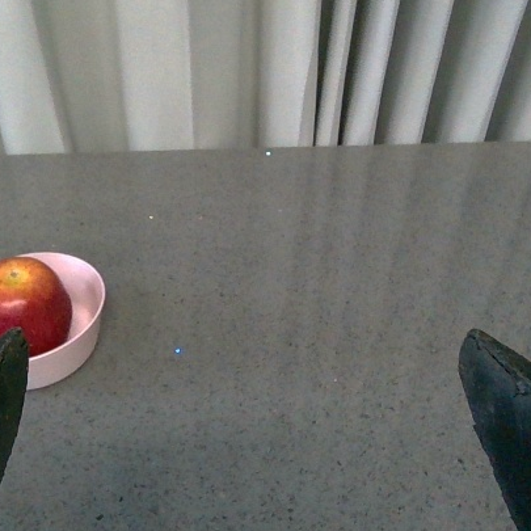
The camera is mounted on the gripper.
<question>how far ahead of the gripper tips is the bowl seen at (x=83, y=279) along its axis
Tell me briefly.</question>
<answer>26.8 cm ahead.</answer>
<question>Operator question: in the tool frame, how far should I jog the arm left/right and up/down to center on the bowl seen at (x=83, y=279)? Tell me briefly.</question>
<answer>You'd move 10.4 cm to the left and 17.9 cm down.</answer>
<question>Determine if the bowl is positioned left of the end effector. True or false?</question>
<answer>true</answer>
